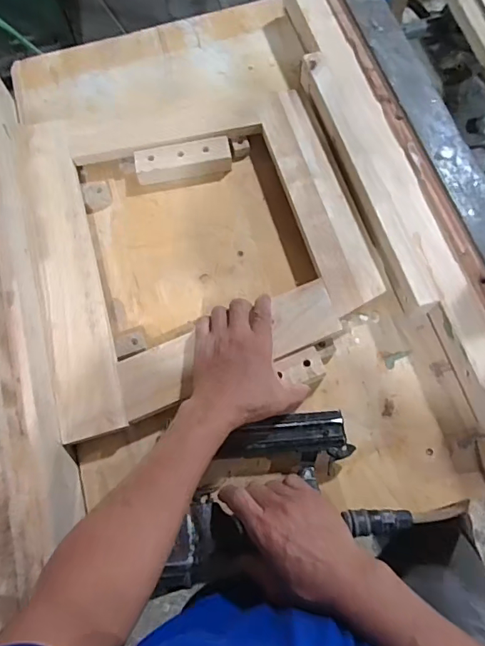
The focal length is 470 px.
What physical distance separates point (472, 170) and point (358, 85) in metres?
0.198

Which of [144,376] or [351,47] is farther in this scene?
[351,47]

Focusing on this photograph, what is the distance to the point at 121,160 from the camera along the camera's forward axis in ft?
2.240

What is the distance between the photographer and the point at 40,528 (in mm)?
442

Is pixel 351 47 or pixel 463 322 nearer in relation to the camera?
pixel 463 322

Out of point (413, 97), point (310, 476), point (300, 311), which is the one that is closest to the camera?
point (310, 476)

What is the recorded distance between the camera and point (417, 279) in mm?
561

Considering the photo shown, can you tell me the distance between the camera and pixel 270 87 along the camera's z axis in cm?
71.5

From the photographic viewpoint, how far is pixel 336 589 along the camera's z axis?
41.1cm

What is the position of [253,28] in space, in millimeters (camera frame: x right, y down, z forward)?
(18, -491, 776)

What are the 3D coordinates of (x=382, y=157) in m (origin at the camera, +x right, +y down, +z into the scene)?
(0.184, -0.218, 0.615)

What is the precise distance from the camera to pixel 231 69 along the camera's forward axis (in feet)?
2.449

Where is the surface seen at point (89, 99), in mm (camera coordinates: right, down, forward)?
(-240, -352, 730)

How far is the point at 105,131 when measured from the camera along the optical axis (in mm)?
709

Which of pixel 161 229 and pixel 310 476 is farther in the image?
pixel 161 229

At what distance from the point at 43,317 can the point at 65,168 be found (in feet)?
0.730

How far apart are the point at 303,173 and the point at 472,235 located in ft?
0.756

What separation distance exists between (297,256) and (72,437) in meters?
0.368

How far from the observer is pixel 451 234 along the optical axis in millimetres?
575

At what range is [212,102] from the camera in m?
0.707

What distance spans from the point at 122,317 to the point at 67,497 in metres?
0.230

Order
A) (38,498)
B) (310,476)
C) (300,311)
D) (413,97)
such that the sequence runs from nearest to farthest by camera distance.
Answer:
(38,498) → (310,476) → (300,311) → (413,97)

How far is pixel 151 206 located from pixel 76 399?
299 millimetres
